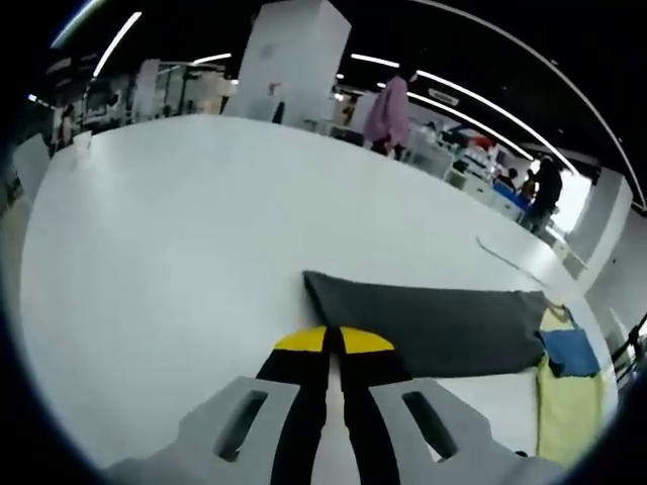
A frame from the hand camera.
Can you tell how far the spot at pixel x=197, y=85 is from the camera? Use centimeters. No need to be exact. 286
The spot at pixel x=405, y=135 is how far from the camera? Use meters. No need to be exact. 1.60
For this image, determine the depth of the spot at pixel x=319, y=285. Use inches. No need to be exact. 7
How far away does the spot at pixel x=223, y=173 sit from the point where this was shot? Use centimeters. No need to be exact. 35
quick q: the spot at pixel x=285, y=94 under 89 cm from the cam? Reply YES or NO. NO
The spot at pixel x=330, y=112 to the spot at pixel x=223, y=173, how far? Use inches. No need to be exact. 89
